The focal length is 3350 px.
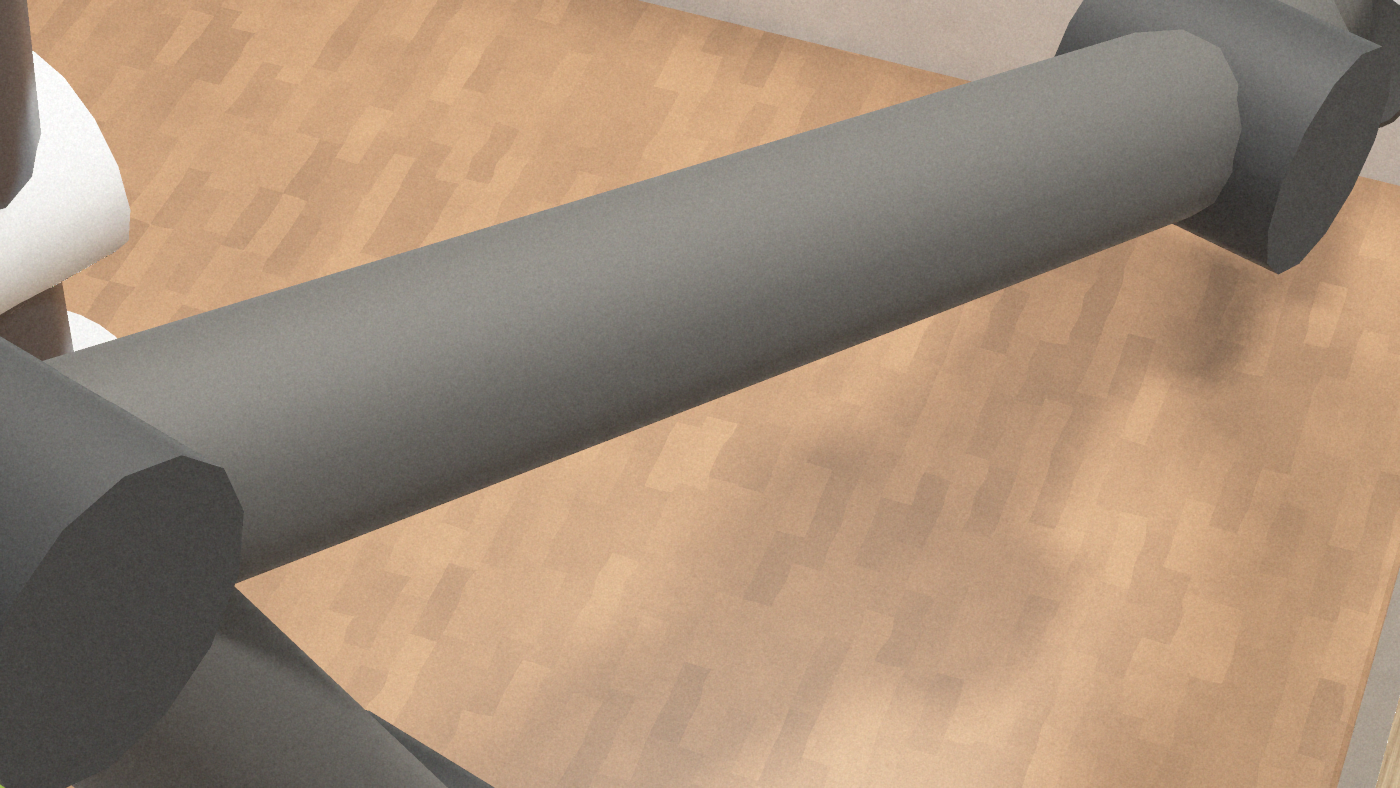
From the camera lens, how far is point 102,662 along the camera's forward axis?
625 mm

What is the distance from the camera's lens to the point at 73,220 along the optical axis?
1069mm

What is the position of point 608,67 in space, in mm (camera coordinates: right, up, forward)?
(-36, 129, 1324)

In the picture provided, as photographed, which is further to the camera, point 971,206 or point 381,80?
point 381,80

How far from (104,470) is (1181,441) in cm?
64.8

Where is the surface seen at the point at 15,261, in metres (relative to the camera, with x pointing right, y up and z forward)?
(-0.216, 0.042, 1.060)

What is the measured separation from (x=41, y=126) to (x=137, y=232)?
0.639 ft

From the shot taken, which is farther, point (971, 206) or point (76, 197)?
point (76, 197)

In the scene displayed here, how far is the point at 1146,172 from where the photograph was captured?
0.898 meters

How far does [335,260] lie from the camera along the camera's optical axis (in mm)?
1246

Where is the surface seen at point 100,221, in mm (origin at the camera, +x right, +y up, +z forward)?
(-193, 55, 1077)

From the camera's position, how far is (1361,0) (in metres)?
1.057

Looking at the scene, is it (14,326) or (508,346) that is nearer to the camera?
(508,346)

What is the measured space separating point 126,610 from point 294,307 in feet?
0.296

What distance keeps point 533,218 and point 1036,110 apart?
6.85 inches

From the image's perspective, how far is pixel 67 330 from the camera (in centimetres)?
112.4

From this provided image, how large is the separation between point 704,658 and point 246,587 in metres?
0.158

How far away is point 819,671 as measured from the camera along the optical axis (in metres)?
1.114

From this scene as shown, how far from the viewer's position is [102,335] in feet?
3.832

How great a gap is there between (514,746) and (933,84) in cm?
36.3

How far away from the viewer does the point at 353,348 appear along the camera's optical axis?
0.685m

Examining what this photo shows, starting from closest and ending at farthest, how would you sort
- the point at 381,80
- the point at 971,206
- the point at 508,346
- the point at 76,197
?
the point at 508,346 → the point at 971,206 → the point at 76,197 → the point at 381,80

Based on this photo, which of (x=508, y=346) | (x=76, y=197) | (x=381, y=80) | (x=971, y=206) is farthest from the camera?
(x=381, y=80)
